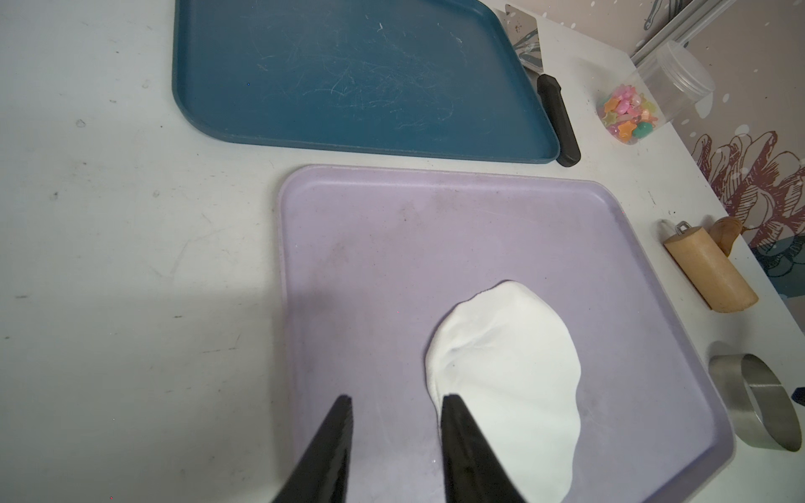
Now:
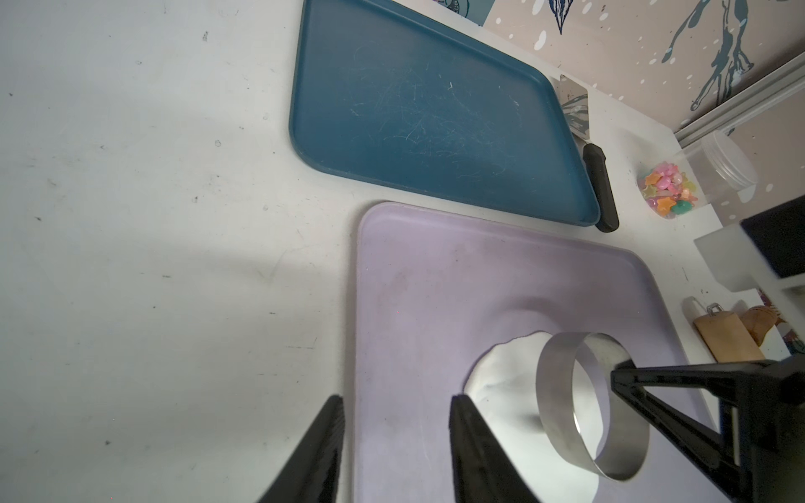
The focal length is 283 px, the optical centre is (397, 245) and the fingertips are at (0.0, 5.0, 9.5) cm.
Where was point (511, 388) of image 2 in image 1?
[479, 347]
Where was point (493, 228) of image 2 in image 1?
[444, 178]
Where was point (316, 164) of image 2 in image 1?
[219, 133]
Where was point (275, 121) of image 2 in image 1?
[160, 88]
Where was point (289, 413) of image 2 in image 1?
[212, 429]
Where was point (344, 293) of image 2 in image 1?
[270, 277]
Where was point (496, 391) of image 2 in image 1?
[463, 354]
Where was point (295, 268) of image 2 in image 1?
[204, 258]
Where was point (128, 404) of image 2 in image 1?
out of view
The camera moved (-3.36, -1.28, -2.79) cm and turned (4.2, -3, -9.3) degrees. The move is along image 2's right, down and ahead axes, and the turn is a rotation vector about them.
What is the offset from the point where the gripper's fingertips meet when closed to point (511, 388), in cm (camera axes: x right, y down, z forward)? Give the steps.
In image 1: (479, 347)
Lens distortion: small
With the camera's turn undone = (479, 347) rotated by (-4.2, 3, 9.3) degrees = (478, 387)
Parallax in x = 478 - 511 = -33 px
Pixels from centre = 478 - 397 = 81 px
Depth = (focal length * move right - pixels from centre * move ahead) / parallax = (283 * (-3.36) - 81 * (-2.79)) / (-33) = (-950.88 - (-225.99)) / (-33) = -724.89 / (-33) = 22.0 cm
Right of the camera ~ 8.9 cm
Down from the camera ~ 10.4 cm
Offset = (right, down, depth) - fingertips = (8.9, 10.4, 22.0) - (0.0, 5.0, 9.5) = (8.9, 5.4, 12.5) cm
Would the fingertips close on that exact spot? no
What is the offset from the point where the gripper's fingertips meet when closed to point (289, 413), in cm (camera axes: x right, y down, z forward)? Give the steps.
In image 1: (212, 429)
Lens distortion: small
With the camera's turn undone = (212, 429) rotated by (-4.2, 3, 9.3) degrees = (196, 420)
Parallax in x = 196 - 289 = -93 px
Pixels from centre = 196 - 397 = -201 px
Depth = (focal length * move right - pixels from centre * move ahead) / parallax = (283 * (-3.36) - (-201) * (-2.79)) / (-93) = (-950.88 - 560.79) / (-93) = -1511.67 / (-93) = 16.3 cm
Right of the camera ~ -6.2 cm
Down from the camera ~ 9.1 cm
Offset = (right, down, depth) - fingertips = (-6.2, 9.1, 16.3) - (0.0, 5.0, 9.5) = (-6.2, 4.1, 6.8) cm
Would the fingertips close on that exact spot? no
